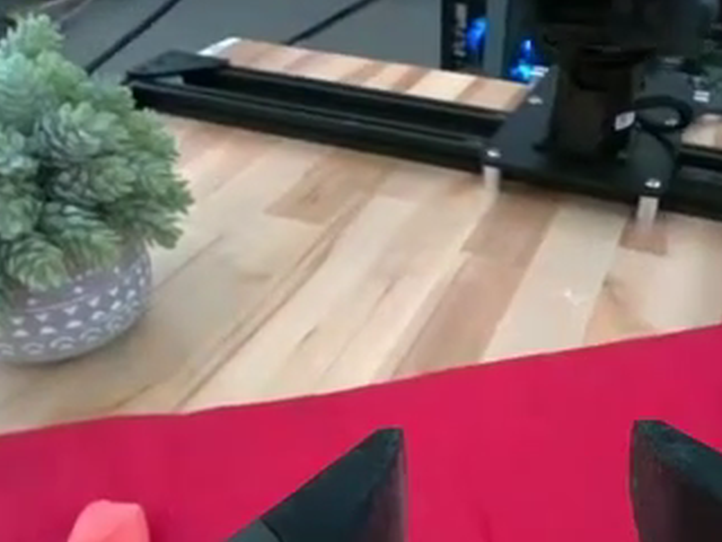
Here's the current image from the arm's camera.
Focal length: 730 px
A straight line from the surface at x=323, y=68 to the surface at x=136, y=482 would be 19.0 inches long.
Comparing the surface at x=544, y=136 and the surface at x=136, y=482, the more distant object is the surface at x=544, y=136.
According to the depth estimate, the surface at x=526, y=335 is 14.4 inches from the camera.
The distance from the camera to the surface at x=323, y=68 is 27.2 inches.
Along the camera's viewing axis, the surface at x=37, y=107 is 11.9 inches out.
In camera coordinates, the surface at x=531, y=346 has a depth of 14.0 inches.
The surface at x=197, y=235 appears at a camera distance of 18.1 inches.
